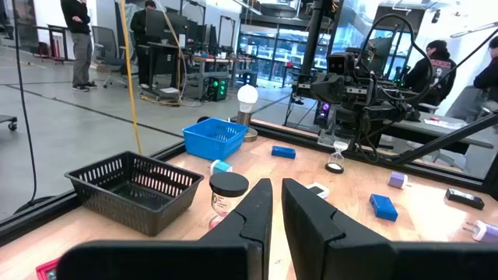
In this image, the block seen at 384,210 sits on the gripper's right.
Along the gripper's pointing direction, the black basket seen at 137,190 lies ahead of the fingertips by 26.4 centimeters.
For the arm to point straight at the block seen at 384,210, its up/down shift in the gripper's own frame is 20.7 centimeters down.
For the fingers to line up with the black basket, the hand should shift 19.7 centimeters to the left.
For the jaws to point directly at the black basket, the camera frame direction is down.
